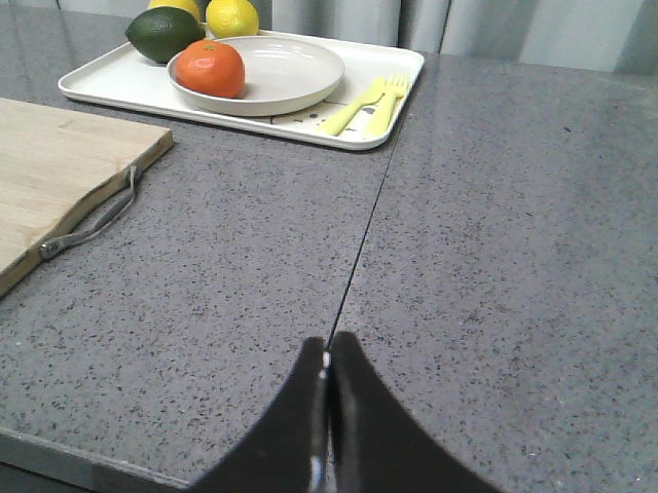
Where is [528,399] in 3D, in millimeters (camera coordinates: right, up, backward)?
(112, -91, -282)

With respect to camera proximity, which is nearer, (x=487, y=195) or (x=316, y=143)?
(x=487, y=195)

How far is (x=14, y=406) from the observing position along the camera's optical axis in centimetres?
27.1

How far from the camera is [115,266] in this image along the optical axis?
0.356 metres

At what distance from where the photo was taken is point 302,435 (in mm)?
74

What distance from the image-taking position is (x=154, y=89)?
58.3cm

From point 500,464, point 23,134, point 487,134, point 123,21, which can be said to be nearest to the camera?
point 500,464

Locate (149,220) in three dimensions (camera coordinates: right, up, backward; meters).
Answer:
(-0.138, 0.011, -0.398)

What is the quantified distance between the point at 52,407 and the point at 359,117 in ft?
1.272

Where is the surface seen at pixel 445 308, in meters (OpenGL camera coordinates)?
(0.078, -0.049, -0.332)

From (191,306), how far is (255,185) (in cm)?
14.5

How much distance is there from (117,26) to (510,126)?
58.4cm

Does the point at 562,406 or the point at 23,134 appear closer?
the point at 562,406

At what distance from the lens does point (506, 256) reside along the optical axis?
0.376 m

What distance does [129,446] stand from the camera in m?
0.256

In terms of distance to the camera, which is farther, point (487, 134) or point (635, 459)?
point (487, 134)

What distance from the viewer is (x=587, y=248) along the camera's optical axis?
0.386 meters

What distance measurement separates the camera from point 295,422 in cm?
7.8

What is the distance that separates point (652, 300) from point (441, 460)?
0.346 m

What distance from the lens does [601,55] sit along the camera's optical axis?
2.209ft

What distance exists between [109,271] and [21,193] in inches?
4.39

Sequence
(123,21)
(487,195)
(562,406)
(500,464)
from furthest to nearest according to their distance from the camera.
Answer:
(123,21) → (487,195) → (562,406) → (500,464)

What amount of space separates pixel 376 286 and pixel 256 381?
0.351 ft
